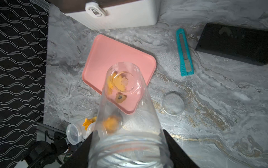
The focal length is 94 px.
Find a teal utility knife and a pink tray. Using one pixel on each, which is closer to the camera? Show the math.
Teal utility knife: at (185, 53), depth: about 29.0 cm
Pink tray: at (116, 52), depth: about 39.4 cm
Comparison: 29.0 < 39.4
Answer: teal utility knife
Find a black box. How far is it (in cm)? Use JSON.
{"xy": [232, 43], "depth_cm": 23.7}
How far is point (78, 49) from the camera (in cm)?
49.1
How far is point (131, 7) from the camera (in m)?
0.261
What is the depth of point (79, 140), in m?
0.315
